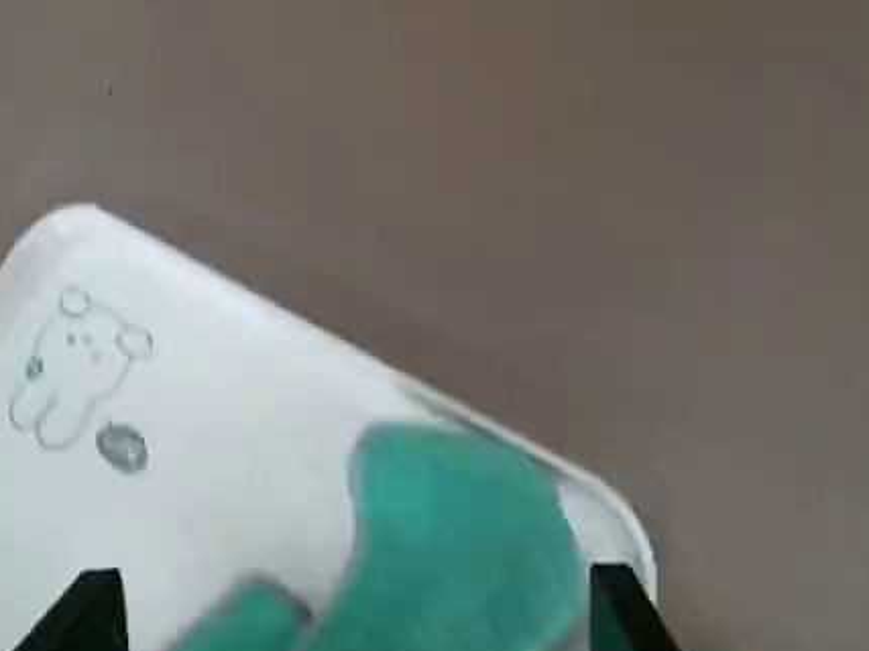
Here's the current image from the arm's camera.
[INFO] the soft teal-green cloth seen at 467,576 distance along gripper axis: 69 millimetres
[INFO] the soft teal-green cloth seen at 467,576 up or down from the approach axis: down
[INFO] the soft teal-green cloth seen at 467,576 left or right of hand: right
